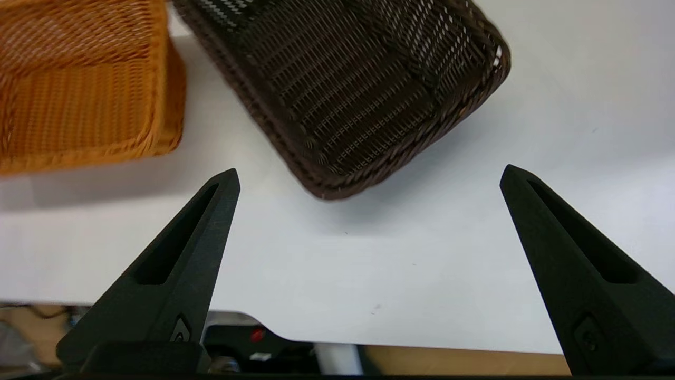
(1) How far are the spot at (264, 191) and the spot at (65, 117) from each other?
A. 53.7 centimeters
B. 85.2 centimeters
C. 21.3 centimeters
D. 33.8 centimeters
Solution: D
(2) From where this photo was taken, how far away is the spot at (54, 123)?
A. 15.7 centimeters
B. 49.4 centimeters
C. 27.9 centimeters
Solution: B
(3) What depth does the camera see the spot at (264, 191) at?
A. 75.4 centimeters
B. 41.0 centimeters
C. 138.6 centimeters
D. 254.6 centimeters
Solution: B
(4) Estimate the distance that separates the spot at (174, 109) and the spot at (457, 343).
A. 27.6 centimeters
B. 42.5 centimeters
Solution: B
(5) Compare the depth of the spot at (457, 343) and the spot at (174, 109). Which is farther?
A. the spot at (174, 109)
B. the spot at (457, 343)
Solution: A
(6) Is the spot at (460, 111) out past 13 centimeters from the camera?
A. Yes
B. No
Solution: A
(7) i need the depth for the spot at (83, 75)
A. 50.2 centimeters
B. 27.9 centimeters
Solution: A
